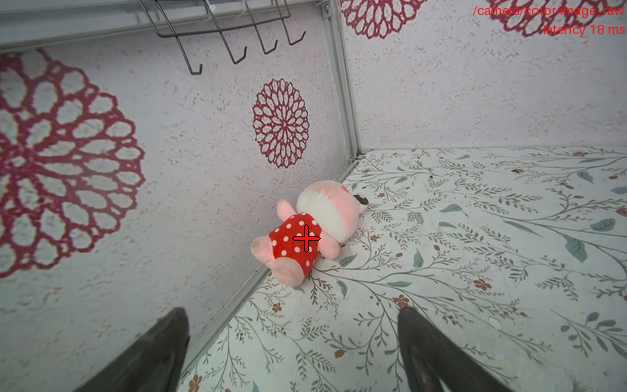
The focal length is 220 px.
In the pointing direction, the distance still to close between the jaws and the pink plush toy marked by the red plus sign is twenty centimetres.
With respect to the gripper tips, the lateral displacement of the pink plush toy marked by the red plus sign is two centimetres right.
